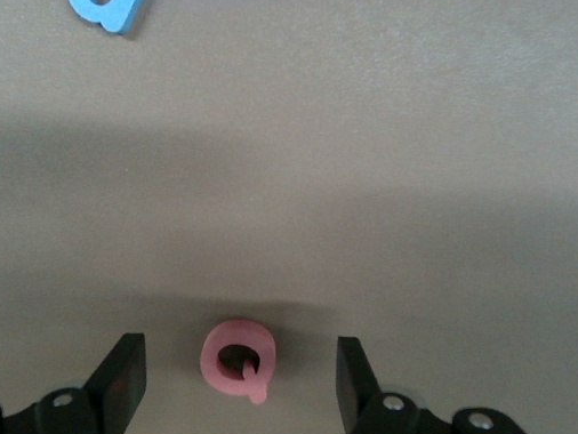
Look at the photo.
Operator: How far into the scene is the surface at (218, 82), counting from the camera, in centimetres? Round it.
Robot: ~16cm
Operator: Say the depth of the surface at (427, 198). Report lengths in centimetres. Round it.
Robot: ~18cm
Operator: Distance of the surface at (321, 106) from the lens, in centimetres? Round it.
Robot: ~17cm
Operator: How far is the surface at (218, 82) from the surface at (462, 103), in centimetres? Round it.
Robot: ~9cm
